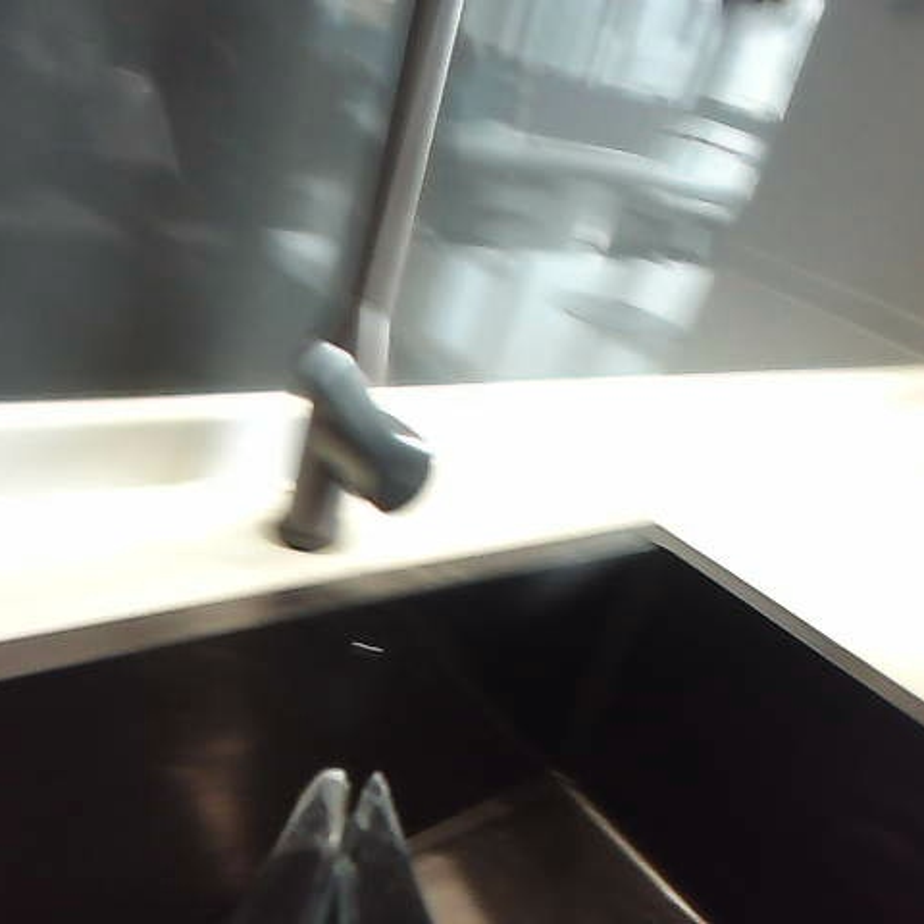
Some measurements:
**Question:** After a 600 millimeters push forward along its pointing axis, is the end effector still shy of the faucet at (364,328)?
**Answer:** no

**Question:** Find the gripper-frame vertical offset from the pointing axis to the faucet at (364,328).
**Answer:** down 77 millimeters

